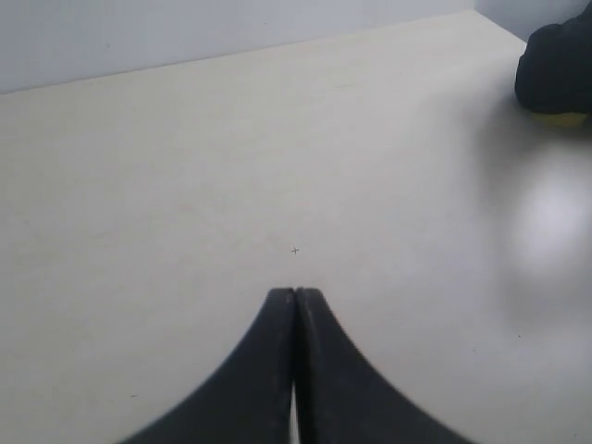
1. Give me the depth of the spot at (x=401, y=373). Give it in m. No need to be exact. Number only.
0.43
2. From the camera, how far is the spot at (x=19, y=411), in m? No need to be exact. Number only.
0.36
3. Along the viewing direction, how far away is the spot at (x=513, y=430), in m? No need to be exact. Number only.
0.41
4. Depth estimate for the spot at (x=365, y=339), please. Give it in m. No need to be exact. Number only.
0.44
